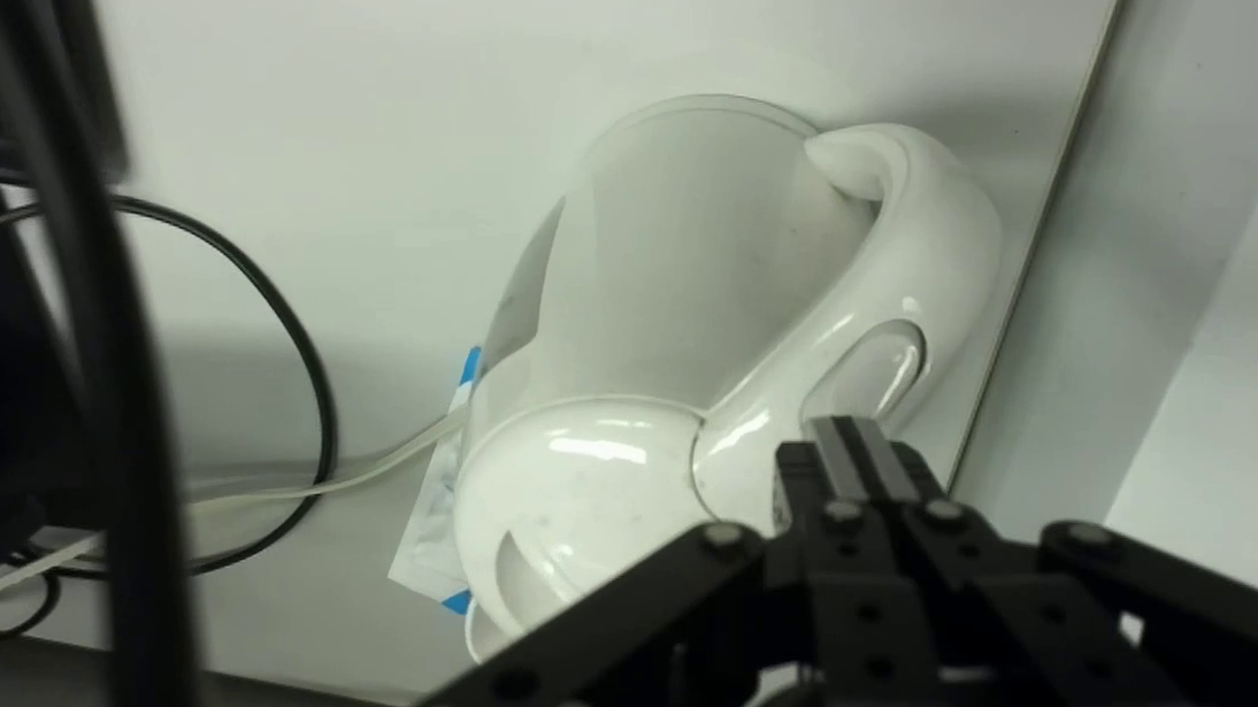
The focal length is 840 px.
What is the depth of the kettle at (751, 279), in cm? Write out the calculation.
Physical size: about 16.8 cm
Edge pixels: (455, 534), (922, 133)
Size in the image = sqrt((922 - 455)^2 + (534 - 133)^2) = 616 px
Depth = focal length * physical size / size in the image = 840 * 16.8 / 616 = 22.9 cm
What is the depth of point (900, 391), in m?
0.183
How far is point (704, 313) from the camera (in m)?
0.229
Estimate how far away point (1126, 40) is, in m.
0.337
